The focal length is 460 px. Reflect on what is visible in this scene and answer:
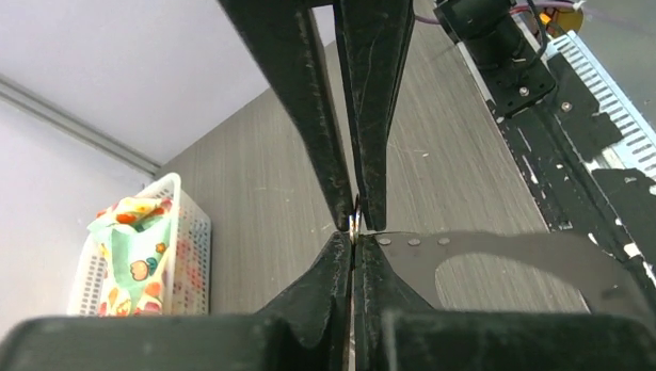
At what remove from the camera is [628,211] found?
40.9 centimetres

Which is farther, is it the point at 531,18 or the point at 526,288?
the point at 531,18

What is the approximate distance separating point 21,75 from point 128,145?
0.763 feet

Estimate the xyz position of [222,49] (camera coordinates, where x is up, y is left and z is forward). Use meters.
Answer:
(0.256, 0.197, 0.882)

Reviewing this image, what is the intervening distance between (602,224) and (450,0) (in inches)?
10.87

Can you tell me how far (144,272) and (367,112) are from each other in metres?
0.63

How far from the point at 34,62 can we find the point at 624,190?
0.96m

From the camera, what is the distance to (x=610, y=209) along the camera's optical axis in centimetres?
42.1

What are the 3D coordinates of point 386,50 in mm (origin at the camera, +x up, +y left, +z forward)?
(32, -14, 109)

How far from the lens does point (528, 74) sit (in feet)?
1.76

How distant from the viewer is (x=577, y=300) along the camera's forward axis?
0.41 m

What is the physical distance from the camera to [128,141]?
3.391ft

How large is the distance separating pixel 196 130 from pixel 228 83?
149 mm

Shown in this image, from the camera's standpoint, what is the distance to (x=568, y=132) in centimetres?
48.2

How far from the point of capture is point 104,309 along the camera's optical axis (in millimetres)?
787

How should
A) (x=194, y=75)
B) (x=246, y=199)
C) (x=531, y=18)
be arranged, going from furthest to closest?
(x=194, y=75) → (x=246, y=199) → (x=531, y=18)

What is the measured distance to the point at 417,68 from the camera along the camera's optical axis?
0.68m

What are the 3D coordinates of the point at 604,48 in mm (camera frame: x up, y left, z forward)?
(155, -313, 500)

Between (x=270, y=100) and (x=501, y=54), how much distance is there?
475 millimetres

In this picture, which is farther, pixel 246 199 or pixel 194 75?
pixel 194 75

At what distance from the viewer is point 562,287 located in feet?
1.37

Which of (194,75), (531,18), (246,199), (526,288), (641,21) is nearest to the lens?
(526,288)

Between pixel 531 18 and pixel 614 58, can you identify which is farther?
pixel 531 18
